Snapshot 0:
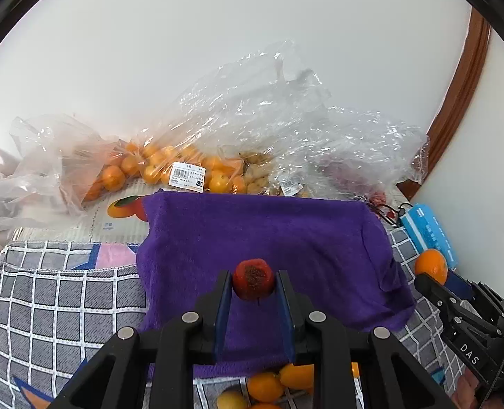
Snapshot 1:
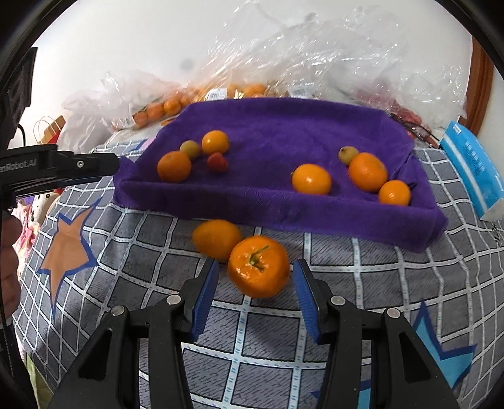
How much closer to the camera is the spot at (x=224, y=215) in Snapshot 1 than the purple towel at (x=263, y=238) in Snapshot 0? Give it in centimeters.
11.6 cm
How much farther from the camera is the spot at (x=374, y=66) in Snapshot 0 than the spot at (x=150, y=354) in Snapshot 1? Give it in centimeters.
27.3 cm
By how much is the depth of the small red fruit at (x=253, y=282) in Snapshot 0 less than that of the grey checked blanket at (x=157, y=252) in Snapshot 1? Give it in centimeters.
5.9 cm
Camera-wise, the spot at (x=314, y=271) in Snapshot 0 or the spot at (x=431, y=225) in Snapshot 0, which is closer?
The spot at (x=314, y=271) in Snapshot 0
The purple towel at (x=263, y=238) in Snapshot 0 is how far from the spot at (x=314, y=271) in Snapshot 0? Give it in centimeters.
8.1 cm
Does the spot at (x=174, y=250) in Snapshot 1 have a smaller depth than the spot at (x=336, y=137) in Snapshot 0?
Yes
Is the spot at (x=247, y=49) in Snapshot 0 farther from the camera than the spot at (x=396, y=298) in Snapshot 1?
Yes
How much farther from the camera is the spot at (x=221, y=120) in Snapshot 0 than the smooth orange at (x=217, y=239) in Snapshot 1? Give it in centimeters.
15.9 cm
